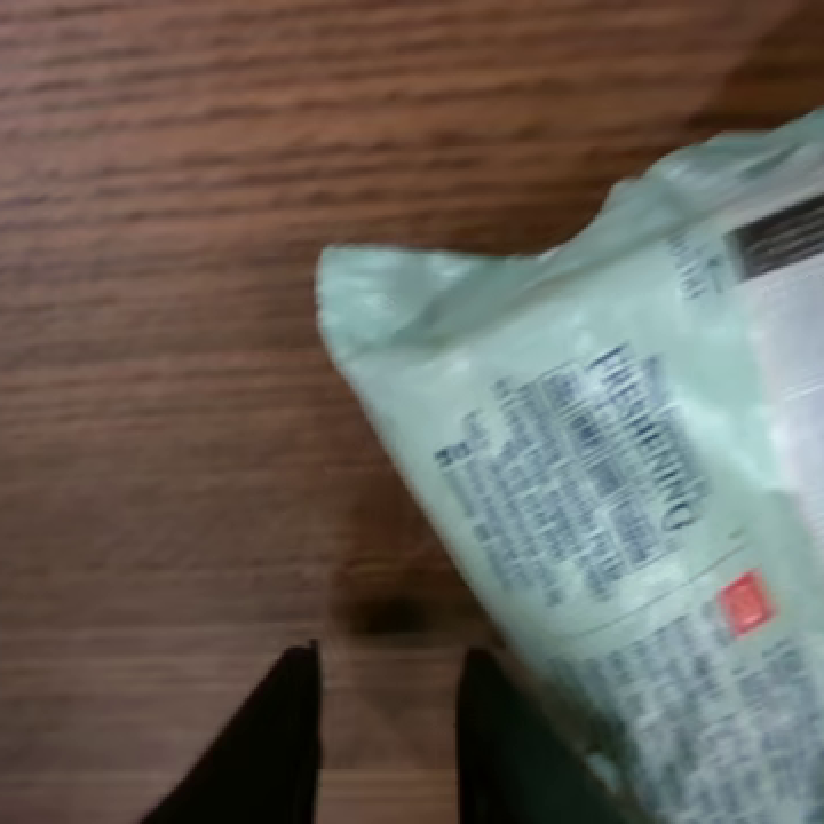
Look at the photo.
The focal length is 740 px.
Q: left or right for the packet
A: Right
